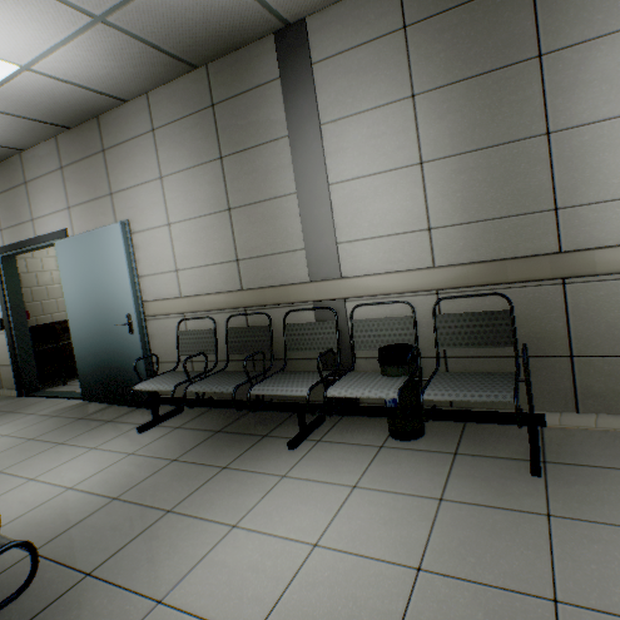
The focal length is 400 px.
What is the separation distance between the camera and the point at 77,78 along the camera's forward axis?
3.54m

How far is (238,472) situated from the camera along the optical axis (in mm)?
2828

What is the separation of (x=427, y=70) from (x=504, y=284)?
1.61m

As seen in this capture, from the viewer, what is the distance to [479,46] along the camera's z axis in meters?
2.55

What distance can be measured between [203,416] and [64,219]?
3.10 metres

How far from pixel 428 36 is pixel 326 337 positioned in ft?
7.77

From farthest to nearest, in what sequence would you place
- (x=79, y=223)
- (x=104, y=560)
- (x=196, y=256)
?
(x=79, y=223)
(x=196, y=256)
(x=104, y=560)

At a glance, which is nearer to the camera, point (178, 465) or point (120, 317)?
point (178, 465)

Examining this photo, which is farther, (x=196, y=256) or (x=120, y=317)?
(x=120, y=317)

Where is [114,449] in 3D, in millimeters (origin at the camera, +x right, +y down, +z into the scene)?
(-1678, 1181, 3583)

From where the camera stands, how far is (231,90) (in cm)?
353

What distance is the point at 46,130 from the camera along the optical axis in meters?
4.59

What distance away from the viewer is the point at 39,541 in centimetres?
241

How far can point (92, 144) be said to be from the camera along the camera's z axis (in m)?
4.53

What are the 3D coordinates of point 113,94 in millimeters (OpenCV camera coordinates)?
(-1965, -2167, 3924)

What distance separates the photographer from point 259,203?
11.8 feet

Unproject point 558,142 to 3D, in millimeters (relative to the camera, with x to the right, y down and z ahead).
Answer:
(1583, -1076, 2452)

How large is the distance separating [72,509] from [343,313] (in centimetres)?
229

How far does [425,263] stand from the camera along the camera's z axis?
9.81 ft

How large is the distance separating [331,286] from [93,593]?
235 cm

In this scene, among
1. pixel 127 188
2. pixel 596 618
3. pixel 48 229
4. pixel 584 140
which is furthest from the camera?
pixel 48 229

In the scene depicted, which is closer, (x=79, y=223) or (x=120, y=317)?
(x=120, y=317)

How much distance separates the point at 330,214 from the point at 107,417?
330 cm
